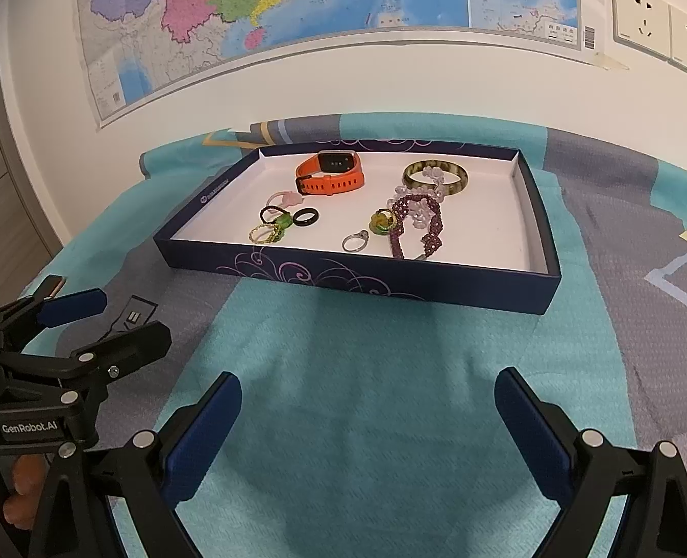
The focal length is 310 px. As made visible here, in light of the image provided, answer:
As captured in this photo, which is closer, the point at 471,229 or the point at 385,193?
the point at 471,229

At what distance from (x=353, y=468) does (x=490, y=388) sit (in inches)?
2.92

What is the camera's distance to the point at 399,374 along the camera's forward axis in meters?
0.15

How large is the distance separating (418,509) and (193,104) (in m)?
0.58

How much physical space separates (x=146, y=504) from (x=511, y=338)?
0.558 feet

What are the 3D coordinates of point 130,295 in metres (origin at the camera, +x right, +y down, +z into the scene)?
(-0.190, 0.013, 0.230)

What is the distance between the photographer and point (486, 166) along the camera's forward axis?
276mm

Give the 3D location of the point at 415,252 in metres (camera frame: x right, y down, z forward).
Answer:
(0.049, -0.018, 0.209)

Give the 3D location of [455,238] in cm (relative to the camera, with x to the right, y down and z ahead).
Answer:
(8.0, -2.9, 21.5)

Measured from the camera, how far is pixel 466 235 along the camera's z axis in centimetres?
21.6

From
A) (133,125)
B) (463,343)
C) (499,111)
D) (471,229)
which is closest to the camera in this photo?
(463,343)

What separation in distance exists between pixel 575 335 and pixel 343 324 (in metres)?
0.14

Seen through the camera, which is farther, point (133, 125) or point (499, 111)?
point (133, 125)

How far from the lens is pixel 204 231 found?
0.899 feet

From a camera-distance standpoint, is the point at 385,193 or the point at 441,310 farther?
the point at 385,193

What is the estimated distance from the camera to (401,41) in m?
0.28

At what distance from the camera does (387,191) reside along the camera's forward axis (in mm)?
276

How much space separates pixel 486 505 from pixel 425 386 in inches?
2.55

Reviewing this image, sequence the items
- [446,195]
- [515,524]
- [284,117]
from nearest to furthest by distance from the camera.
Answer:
[515,524] → [446,195] → [284,117]

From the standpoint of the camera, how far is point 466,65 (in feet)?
0.91

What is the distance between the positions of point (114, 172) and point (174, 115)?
0.32 m

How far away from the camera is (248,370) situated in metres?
0.16

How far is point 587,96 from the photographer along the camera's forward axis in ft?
0.77
